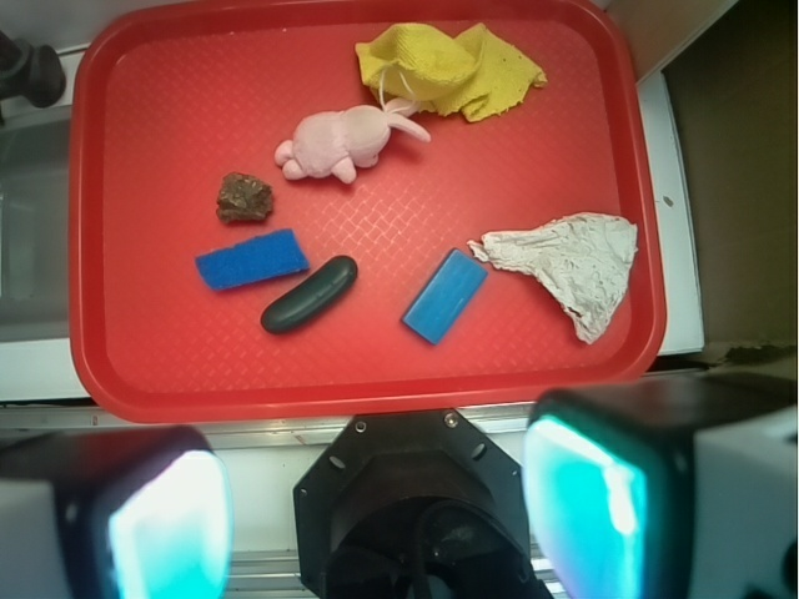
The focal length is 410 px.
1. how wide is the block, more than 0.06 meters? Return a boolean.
false
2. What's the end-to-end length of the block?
0.061 meters
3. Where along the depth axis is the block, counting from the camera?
0.269 meters
